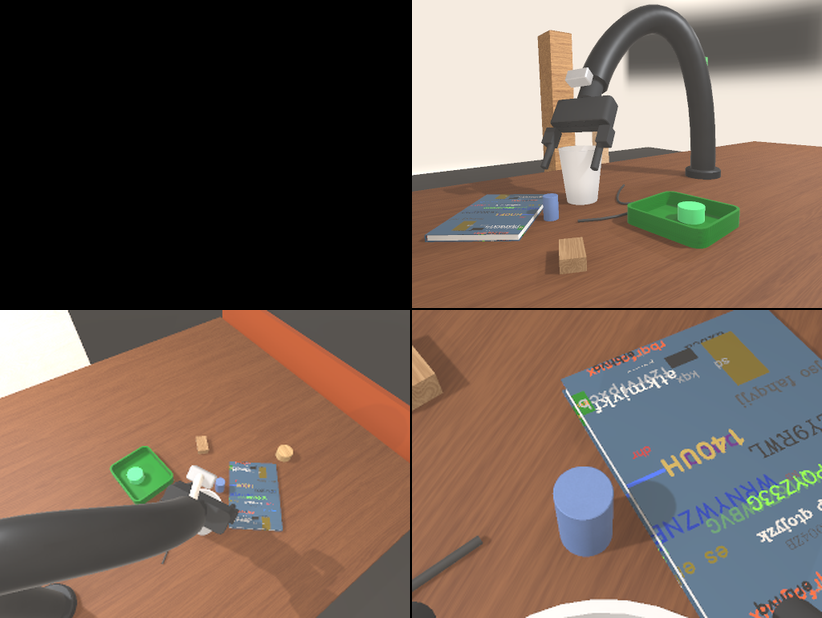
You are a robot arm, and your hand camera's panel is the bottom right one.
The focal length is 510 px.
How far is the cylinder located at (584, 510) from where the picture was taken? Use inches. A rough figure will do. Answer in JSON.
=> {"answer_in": 8}
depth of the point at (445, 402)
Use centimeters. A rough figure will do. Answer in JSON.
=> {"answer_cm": 28}
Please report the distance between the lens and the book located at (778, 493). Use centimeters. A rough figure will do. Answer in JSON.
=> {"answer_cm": 24}
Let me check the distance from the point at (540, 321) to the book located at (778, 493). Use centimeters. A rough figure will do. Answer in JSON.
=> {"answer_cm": 17}
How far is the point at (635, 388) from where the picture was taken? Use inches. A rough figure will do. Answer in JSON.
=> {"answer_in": 11}
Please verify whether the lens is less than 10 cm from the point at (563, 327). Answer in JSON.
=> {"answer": false}
